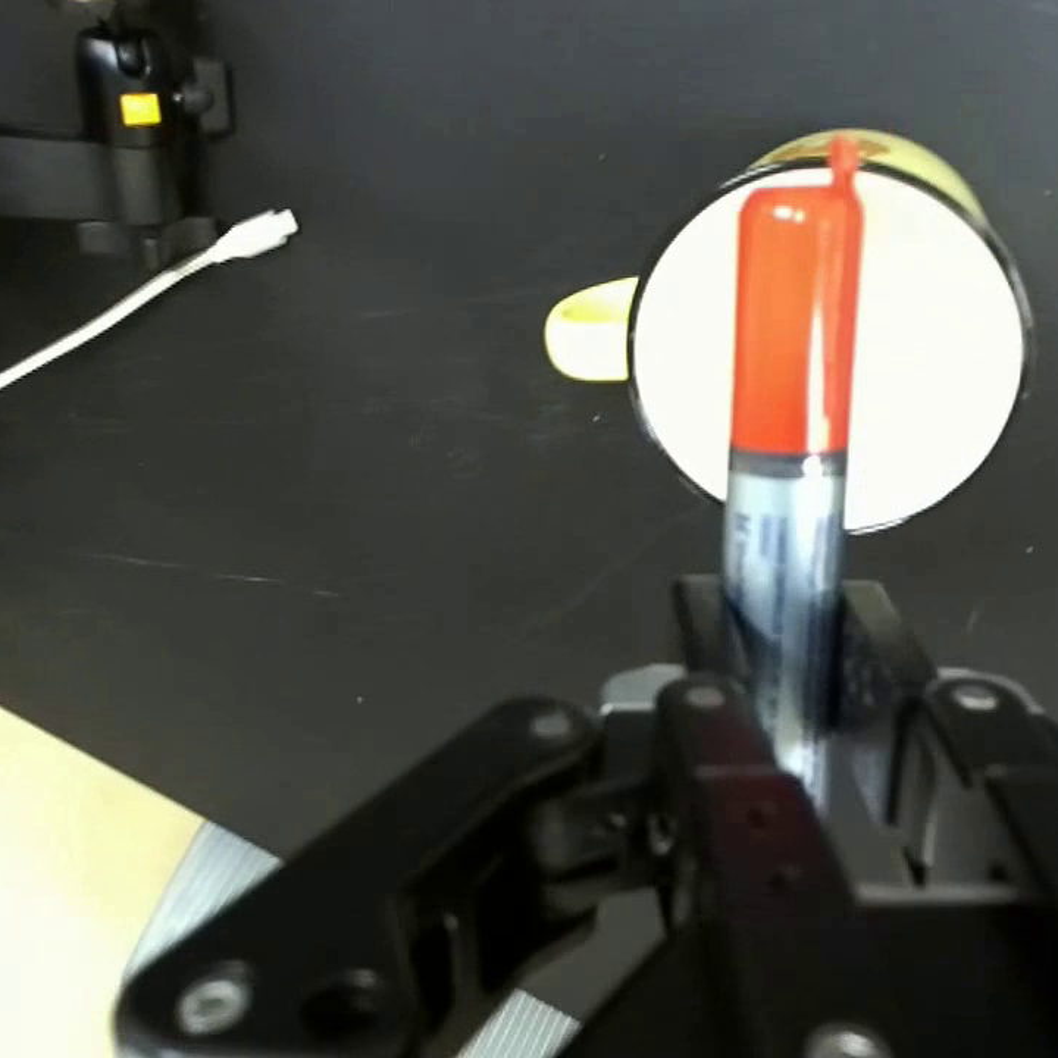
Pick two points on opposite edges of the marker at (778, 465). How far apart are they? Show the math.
Actual size ≈ 1.7 cm
Endpoints: (730, 463), (846, 470)
Apparent size = sqrt((846 - 730)^2 + (470 - 463)^2) = 116 px
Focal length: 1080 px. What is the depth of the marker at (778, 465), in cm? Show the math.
Distance = focal length * actual size / apparent size = 1080 * 1.7 / 116 = 15.8 cm
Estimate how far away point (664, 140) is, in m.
0.33
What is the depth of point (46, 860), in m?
0.70
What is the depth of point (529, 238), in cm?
35.8
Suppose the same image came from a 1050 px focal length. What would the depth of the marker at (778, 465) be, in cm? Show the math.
Distance = focal length * actual size / apparent size = 1050 * 1.7 / 116 = 15.4 cm
